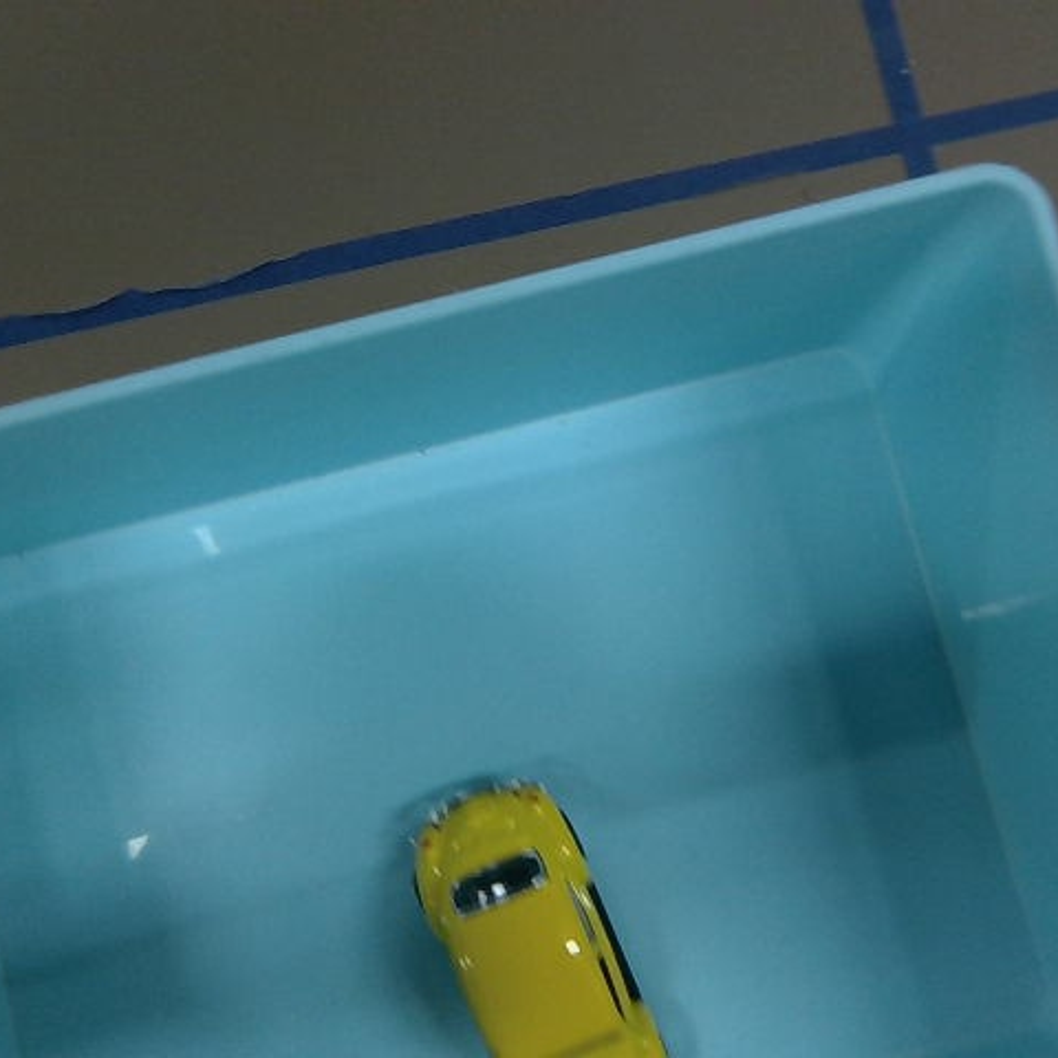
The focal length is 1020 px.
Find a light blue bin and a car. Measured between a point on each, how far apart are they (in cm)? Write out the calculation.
Light blue bin: pixel (730, 534), depth ~ 32.8 cm
Car: pixel (505, 891), depth ~ 27.7 cm
Gap in the image plane ~ 12.0 cm
Depth gap = 32.8 - 27.7 = 5.1 cm
Distance = sqrt(gap in the image plane**2 + depth gap**2) = sqrt(12.0**2 + 5.1**2) = 13.0 cm
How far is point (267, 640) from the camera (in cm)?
32.2
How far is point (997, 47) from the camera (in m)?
0.357
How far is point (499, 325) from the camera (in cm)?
23.9
